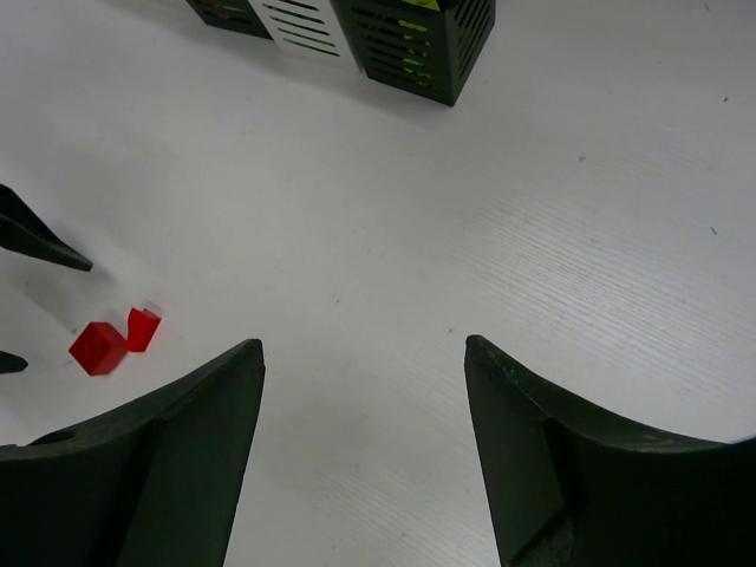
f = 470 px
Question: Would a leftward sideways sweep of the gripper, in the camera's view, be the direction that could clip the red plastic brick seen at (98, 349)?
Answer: Yes.

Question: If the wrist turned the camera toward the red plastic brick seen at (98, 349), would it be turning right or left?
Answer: Left.

